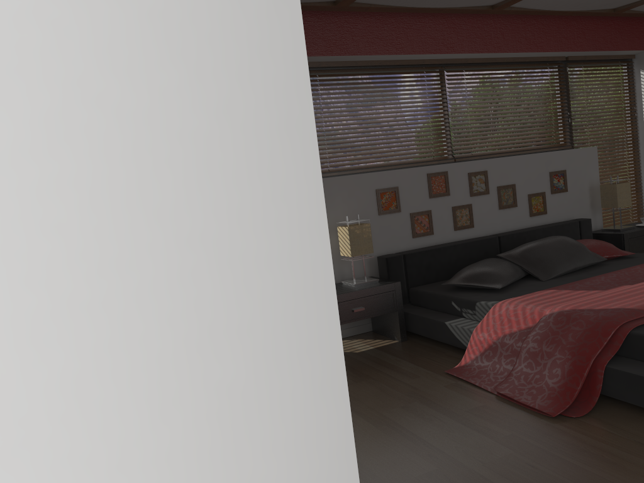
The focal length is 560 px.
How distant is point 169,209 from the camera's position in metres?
0.41

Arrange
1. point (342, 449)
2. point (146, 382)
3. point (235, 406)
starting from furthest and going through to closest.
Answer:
point (342, 449)
point (235, 406)
point (146, 382)

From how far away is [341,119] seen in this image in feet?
14.6

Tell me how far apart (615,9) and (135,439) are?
5.78m

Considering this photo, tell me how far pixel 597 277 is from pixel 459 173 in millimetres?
1445

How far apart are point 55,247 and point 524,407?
103 inches

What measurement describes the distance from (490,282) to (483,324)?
21.9 inches

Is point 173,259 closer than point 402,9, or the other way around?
point 173,259

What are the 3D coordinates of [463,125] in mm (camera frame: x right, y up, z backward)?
(1274, 1042, -5010)

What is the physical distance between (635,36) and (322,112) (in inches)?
137

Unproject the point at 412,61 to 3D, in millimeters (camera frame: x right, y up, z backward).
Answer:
(761, 1508, -4669)

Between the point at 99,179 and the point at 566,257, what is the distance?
13.4 ft

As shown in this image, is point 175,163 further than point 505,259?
No

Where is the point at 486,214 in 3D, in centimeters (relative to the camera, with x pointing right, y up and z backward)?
(139, 23, -472)

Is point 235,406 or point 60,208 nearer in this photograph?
point 60,208

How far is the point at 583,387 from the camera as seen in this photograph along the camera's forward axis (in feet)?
8.36

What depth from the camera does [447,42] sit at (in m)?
4.62

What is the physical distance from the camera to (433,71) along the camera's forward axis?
4794mm

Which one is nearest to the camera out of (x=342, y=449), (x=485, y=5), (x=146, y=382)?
(x=146, y=382)

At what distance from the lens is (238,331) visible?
1.44ft

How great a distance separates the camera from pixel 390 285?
12.6ft

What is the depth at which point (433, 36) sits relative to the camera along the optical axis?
4.56 meters

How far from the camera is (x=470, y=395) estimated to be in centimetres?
282
